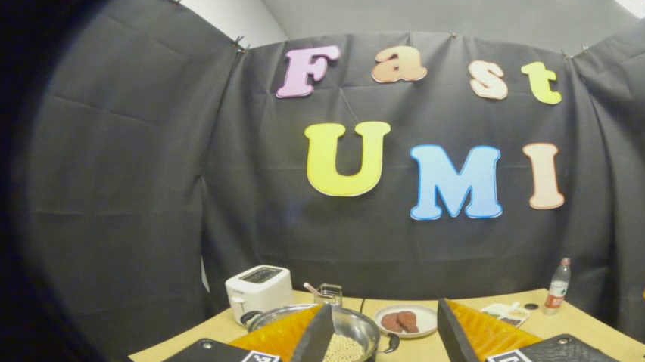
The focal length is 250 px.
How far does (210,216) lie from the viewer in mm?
1048

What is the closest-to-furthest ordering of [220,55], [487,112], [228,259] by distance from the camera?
[487,112]
[228,259]
[220,55]

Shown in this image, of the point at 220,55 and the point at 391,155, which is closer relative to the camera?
the point at 391,155

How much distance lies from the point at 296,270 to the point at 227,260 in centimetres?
34.0

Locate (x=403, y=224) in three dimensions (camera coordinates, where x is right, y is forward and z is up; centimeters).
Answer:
(30.4, 86.6, -18.8)

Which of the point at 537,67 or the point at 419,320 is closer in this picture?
the point at 419,320

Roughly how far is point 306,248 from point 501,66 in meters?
1.391

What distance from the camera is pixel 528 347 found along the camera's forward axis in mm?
47

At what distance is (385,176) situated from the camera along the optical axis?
914 mm

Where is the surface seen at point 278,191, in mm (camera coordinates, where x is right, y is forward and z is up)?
(-187, 1019, -49)

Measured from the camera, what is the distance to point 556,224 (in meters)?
0.663

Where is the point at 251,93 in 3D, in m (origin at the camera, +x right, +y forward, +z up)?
(-0.395, 1.166, 0.509)

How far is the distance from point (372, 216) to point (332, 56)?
0.922 meters

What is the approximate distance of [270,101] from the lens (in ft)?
3.689

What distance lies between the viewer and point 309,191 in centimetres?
98.5

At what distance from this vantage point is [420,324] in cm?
57.7

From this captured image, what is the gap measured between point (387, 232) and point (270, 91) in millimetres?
940

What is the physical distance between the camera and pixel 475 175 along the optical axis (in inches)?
31.91

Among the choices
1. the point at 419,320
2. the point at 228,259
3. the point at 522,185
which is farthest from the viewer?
the point at 228,259

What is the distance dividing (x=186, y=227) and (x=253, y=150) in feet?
1.630

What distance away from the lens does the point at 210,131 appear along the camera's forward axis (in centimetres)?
113.1

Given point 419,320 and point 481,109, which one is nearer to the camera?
point 419,320

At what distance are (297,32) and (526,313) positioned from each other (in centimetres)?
309.4
